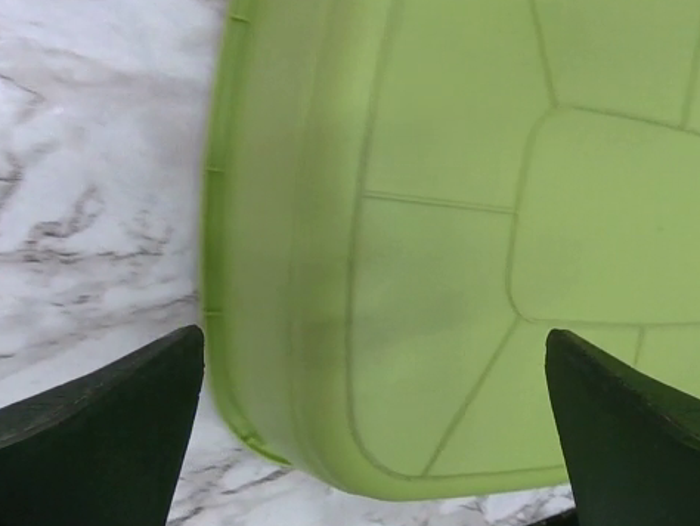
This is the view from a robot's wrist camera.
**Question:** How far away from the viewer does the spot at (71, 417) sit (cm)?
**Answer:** The depth of the spot at (71, 417) is 9.2 centimetres.

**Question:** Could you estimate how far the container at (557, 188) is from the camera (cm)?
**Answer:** Measured from the camera, the container at (557, 188) is 21.5 centimetres away.

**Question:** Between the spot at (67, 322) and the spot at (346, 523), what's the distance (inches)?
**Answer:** Straight-line distance, the spot at (67, 322) to the spot at (346, 523): 6.7 inches.

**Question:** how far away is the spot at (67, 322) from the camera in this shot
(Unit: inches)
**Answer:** The camera sees the spot at (67, 322) at a depth of 9.2 inches.

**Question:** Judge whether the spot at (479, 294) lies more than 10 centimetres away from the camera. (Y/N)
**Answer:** Y.

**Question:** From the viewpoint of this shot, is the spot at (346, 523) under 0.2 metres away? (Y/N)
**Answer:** N.

